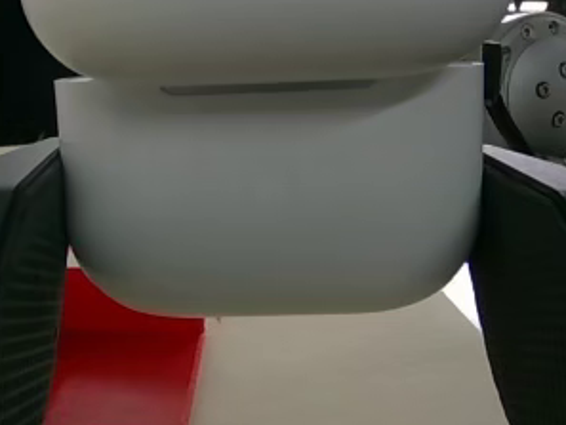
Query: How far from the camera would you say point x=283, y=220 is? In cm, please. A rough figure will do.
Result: Depth: 9 centimetres.
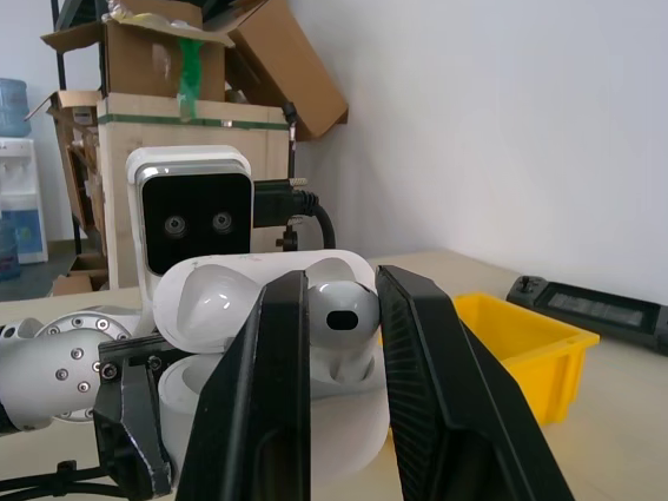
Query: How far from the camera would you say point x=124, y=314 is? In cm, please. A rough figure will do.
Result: Depth: 23 centimetres.
